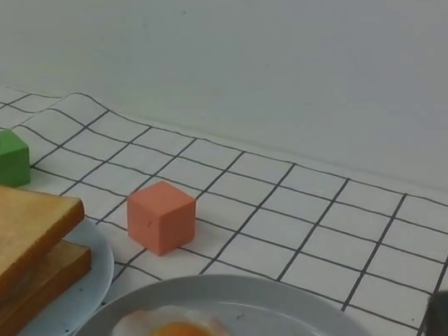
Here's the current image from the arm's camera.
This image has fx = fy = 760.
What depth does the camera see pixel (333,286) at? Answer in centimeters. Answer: 51.4 cm
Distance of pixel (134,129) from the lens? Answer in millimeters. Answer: 701 mm
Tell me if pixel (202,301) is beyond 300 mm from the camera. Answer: yes
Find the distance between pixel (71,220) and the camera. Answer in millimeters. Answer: 487 mm
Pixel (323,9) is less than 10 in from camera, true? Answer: no
